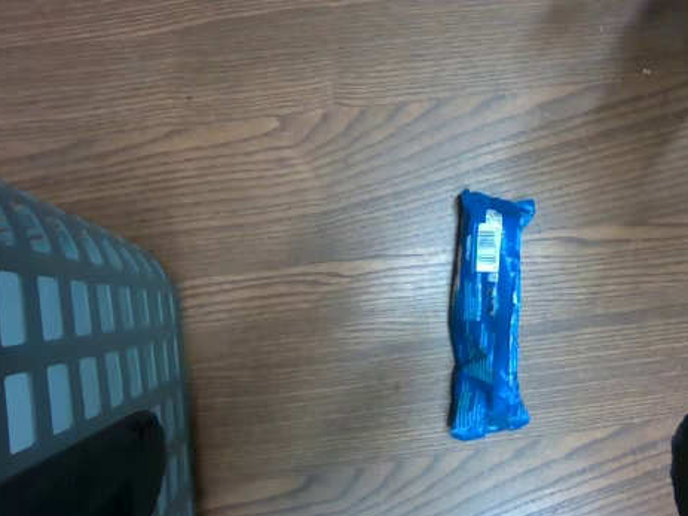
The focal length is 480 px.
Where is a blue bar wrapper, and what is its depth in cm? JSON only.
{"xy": [488, 409], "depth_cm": 36.7}
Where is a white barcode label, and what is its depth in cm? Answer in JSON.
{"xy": [488, 229], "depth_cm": 36.9}
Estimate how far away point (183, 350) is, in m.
0.376
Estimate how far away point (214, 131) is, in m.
0.389
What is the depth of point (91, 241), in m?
0.244
